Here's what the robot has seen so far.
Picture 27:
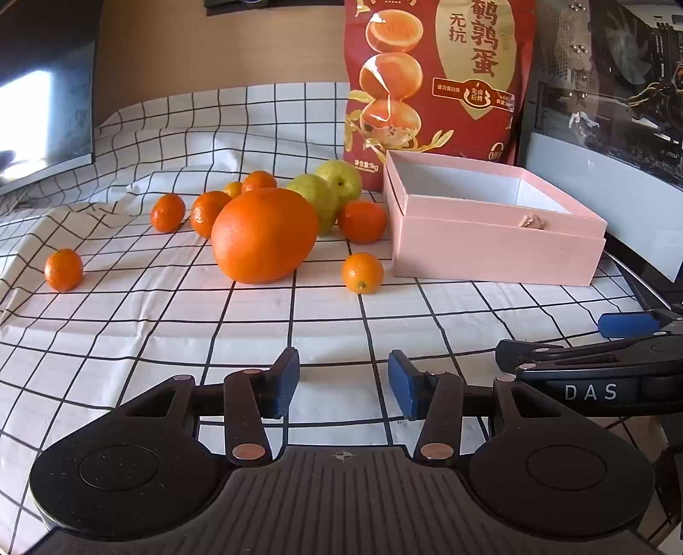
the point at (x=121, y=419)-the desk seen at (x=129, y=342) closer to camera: the point at (x=121, y=419)
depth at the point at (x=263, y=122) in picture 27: 45.8 centimeters
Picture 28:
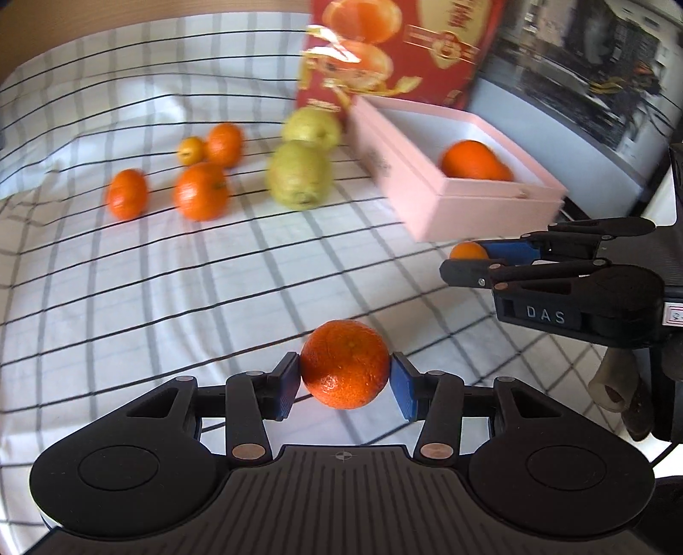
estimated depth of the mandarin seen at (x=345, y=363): 12.5 centimeters
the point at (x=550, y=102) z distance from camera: 36.6 centimeters
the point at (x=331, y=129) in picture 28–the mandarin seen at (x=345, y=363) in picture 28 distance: 27.0 centimeters
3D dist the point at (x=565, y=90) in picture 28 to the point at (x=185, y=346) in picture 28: 55.6 centimeters
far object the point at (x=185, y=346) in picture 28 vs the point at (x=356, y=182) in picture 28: the point at (x=356, y=182) in picture 28
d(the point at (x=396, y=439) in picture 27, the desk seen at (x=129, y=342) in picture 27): 17.5 centimeters
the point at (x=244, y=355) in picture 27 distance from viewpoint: 17.5 centimeters
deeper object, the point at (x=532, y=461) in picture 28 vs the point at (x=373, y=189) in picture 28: the point at (x=373, y=189) in picture 28
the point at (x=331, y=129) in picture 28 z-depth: 31.2 centimeters
